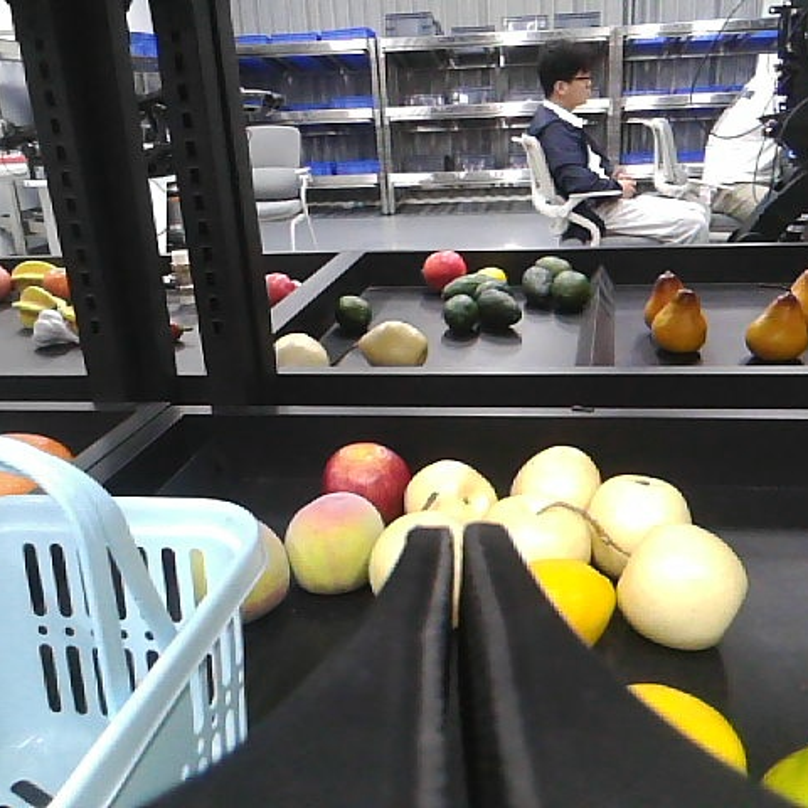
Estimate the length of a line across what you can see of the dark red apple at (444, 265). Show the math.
True size ~ 8.0 cm
Edges: (424, 279), (460, 255)
Size in pixels = sqrt((460 - 424)**2 + (279 - 255)**2) = 43 px
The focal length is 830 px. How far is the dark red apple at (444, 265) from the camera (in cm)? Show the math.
Distance from the camera = focal length * true size / size in pixels = 830 * 8.0 / 43 = 154.4 cm
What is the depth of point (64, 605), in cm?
48.4
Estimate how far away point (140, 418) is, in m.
0.830
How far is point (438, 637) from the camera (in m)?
0.087
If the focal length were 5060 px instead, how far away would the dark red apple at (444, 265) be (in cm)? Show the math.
Distance from the camera = focal length * true size / size in pixels = 5060 * 8.0 / 43 = 941.4 cm
